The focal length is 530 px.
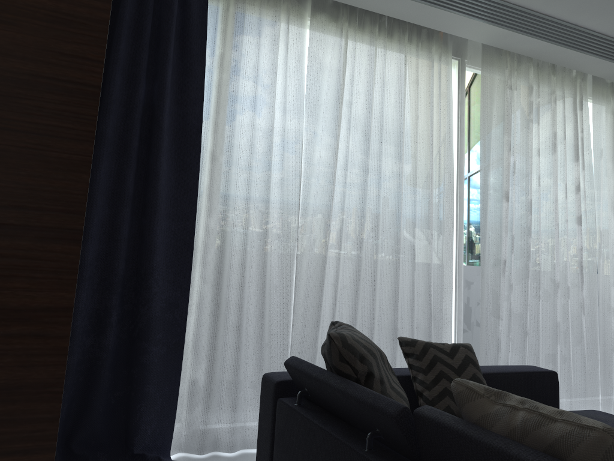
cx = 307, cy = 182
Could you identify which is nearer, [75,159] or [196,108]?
[75,159]

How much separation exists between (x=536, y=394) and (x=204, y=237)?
1.92 meters

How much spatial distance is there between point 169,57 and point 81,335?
1.41 metres

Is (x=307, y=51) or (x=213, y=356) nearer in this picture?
(x=213, y=356)

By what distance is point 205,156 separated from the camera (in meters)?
2.84

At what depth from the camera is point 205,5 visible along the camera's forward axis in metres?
2.88

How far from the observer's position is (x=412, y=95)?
3482 mm

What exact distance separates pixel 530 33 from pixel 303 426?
282cm

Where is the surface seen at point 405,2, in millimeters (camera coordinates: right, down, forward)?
(587, -1073, 3152)

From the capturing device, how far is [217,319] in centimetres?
274

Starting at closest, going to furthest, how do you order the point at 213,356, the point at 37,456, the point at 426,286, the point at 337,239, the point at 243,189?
the point at 37,456, the point at 213,356, the point at 243,189, the point at 337,239, the point at 426,286

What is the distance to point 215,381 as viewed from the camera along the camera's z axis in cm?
272

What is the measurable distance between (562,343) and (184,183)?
9.32ft

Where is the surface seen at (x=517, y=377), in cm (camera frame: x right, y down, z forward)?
(108, 100, 272)

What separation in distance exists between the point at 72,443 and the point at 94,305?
1.99 feet

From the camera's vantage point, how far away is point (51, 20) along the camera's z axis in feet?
3.30

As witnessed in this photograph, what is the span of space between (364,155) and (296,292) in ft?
3.00

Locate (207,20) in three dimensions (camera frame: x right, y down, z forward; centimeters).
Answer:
(-54, -88, 287)

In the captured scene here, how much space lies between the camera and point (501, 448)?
1.17 meters

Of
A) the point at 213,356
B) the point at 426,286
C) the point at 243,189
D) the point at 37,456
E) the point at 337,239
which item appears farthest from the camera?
the point at 426,286

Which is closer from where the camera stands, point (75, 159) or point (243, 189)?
point (75, 159)

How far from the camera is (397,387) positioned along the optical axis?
198 centimetres

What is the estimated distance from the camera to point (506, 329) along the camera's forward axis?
11.5ft
